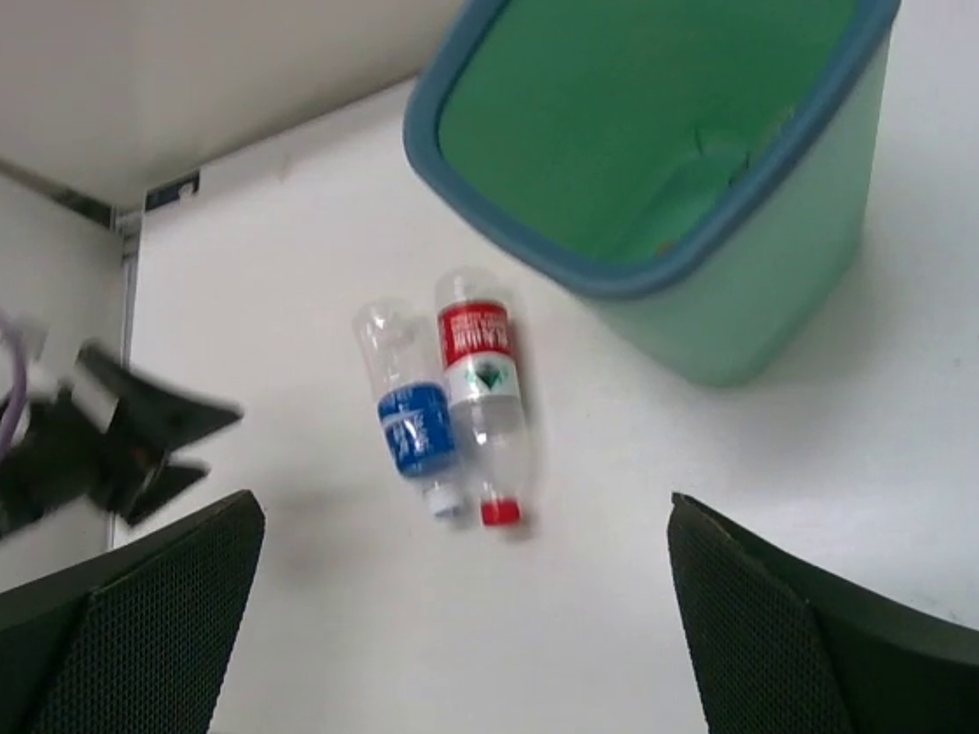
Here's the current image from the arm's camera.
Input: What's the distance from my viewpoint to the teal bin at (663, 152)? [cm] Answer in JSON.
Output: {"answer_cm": 55.2}
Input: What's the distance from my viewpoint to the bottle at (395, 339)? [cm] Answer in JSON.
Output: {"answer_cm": 66.0}
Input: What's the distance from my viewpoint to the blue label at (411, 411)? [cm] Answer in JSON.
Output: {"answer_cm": 59.8}
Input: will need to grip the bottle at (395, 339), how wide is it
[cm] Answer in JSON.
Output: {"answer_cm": 6.2}
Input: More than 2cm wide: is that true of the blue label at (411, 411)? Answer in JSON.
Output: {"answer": true}
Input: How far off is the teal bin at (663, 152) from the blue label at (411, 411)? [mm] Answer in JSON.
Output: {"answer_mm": 299}
